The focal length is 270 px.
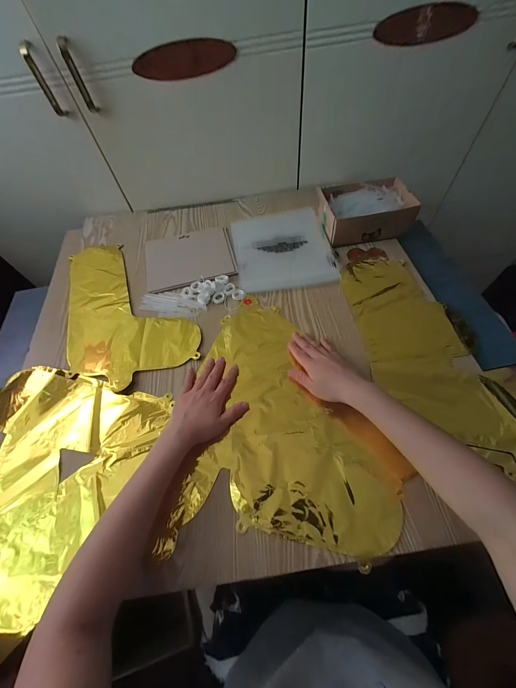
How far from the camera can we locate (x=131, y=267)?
62.8 cm

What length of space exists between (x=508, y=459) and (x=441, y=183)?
78.5 cm

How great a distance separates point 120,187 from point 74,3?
0.30 meters

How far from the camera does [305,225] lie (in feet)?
2.13

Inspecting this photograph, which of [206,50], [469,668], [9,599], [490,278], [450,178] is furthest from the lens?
[490,278]

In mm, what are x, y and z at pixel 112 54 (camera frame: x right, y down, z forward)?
(-270, -537, 495)

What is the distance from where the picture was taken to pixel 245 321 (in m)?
0.52

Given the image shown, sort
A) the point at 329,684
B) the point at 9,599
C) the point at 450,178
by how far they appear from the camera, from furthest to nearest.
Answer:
the point at 450,178 > the point at 9,599 > the point at 329,684

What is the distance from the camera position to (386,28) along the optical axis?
514 millimetres

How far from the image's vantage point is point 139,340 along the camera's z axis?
0.52 meters

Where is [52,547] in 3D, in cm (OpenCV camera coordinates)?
(-28.0, 27.7, 36.3)

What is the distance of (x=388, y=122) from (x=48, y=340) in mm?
1047

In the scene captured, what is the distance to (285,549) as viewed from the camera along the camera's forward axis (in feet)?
1.10

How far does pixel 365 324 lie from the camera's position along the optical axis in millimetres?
496

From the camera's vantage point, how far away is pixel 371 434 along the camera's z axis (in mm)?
401

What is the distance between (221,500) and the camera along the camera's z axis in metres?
0.37

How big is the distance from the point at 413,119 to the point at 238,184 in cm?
52.5

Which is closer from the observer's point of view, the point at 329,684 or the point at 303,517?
the point at 329,684

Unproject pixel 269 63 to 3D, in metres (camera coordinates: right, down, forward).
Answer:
(0.022, -0.556, 0.527)

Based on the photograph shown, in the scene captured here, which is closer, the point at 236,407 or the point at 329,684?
the point at 329,684

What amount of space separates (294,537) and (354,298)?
414 millimetres

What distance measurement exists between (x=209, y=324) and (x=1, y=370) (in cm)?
44.1

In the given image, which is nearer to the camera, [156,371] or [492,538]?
[492,538]
